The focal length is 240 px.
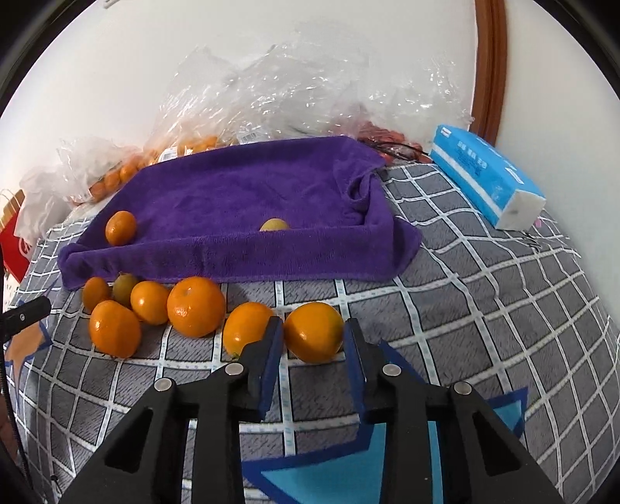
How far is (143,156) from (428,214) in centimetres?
51.8

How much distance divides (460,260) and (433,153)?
192mm

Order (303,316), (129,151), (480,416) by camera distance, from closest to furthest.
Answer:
(480,416), (303,316), (129,151)

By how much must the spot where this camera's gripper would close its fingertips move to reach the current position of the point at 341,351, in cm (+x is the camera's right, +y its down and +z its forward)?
(1.5, 1.5, 0.4)

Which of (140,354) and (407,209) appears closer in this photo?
(140,354)

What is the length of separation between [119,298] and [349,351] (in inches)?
7.00

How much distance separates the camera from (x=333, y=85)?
247 mm

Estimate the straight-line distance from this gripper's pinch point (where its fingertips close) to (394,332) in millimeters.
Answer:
49

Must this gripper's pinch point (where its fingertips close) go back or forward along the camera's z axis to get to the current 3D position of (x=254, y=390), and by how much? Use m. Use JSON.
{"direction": "back", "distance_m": 0.059}

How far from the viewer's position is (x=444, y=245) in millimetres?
189

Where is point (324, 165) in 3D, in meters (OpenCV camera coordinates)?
(0.013, -0.125, 0.286)

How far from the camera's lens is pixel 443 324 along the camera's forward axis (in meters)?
0.134

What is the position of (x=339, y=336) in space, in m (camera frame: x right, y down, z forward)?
(0.013, 0.037, 0.117)

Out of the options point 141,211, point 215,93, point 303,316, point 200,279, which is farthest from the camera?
point 215,93

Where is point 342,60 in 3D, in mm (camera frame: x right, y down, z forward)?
(34, -244, 208)

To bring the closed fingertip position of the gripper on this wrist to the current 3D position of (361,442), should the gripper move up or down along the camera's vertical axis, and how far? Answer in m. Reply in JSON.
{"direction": "down", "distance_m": 0.053}

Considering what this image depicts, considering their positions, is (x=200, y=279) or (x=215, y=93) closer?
(x=200, y=279)

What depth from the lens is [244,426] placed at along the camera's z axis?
0.338ft

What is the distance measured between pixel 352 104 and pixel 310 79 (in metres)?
0.067

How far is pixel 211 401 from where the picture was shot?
60mm

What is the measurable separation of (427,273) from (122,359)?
23.9 centimetres

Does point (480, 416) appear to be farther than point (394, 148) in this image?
No

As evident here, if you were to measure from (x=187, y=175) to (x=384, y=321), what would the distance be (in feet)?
1.055

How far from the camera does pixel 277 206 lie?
0.761 ft

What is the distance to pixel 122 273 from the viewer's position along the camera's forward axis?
0.161 metres

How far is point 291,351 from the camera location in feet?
0.397

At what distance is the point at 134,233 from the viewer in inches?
8.32
